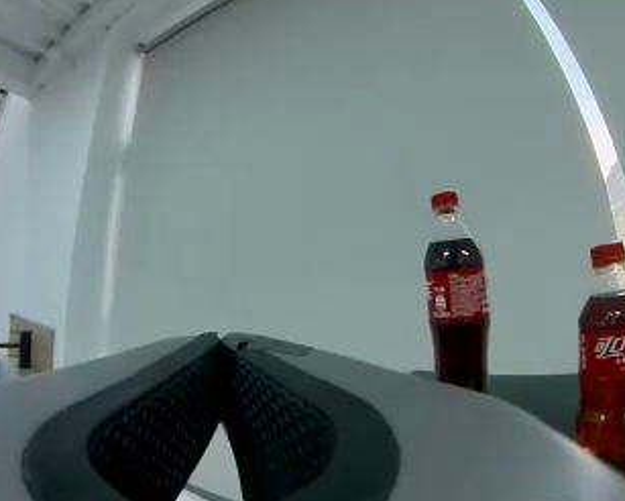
(1) what is distance of the bottles near <455, 316> to the camera
Options: 150 mm | 297 mm | 589 mm
Solution: 297 mm
(2) what is distance of the spot at <11, 300> to the camera
Options: 1199 mm | 5123 mm | 10590 mm | 2478 mm
Solution: 1199 mm
(3) what is distance of the spot at <218, 90> to the camera
Options: 541 mm | 1069 mm | 2112 mm
Solution: 1069 mm
(4) what is distance of the spot at <23, 328> to the camera
Options: 2245 mm | 3310 mm | 1523 mm | 1033 mm
Solution: 1033 mm
(5) what is distance of the spot at <493, 163> to the camera
Options: 735 mm | 453 mm
Solution: 735 mm
(6) what is distance of the spot at <64, 94> to the camera
Options: 2063 mm | 3333 mm | 1277 mm | 5383 mm
Solution: 1277 mm
